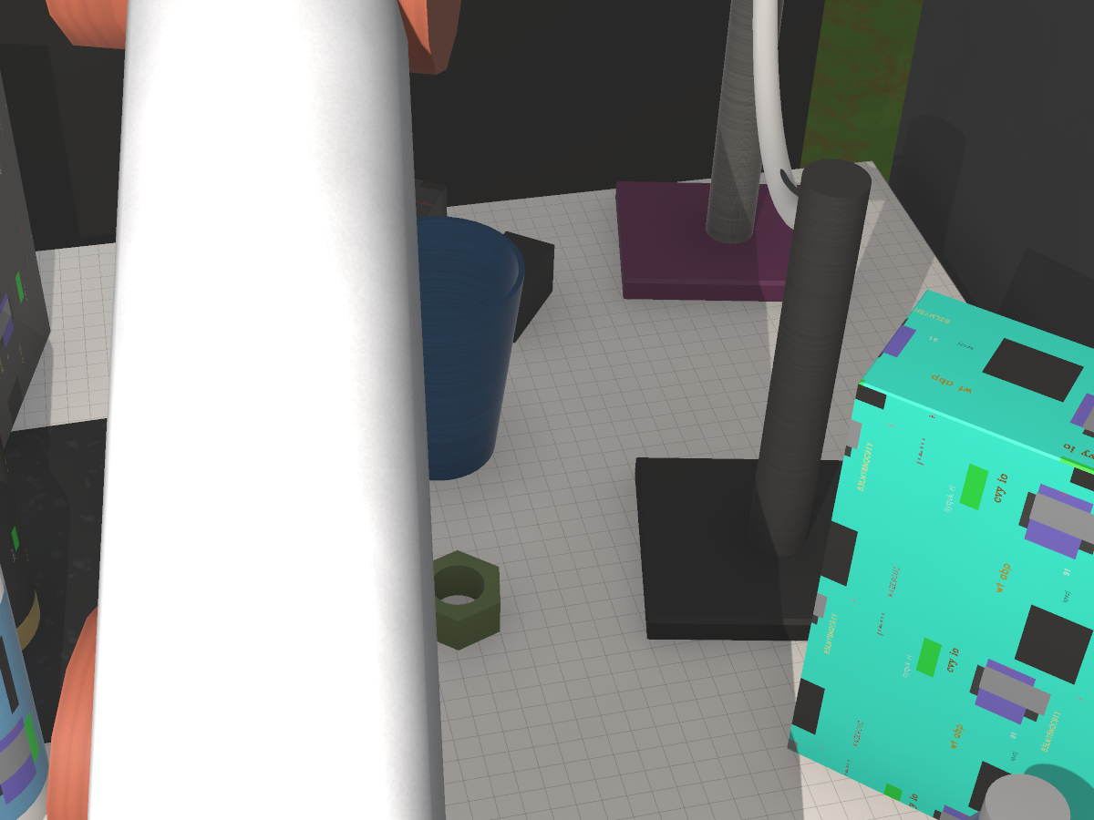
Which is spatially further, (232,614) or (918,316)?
(918,316)

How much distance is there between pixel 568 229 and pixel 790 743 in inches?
15.63

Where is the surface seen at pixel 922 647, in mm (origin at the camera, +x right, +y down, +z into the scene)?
(147, 93, 701)

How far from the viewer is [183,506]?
0.355m

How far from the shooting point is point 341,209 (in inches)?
15.54

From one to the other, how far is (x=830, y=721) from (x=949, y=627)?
90 mm

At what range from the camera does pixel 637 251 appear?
3.373 feet

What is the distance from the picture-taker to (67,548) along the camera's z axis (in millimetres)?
856

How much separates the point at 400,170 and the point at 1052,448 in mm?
297

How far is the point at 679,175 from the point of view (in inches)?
50.27

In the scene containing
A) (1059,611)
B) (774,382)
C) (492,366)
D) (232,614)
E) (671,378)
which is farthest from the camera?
(671,378)

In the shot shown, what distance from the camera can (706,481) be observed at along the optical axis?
886 mm

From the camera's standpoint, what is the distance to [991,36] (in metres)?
0.998

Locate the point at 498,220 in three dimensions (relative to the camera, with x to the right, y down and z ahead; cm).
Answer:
(-2.9, -11.4, 107.2)

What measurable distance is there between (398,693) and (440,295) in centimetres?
56.6

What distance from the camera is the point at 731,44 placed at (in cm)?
95.8

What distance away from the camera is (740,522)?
86.5 cm

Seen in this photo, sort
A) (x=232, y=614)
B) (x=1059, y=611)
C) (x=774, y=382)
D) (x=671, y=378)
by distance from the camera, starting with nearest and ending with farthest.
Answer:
(x=232, y=614)
(x=1059, y=611)
(x=774, y=382)
(x=671, y=378)

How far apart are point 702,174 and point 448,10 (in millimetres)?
805

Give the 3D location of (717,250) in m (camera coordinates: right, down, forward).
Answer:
(0.098, -0.092, 1.032)

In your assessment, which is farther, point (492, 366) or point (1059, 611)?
point (492, 366)

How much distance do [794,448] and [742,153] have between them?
0.251m

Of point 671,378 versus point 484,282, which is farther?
point 671,378
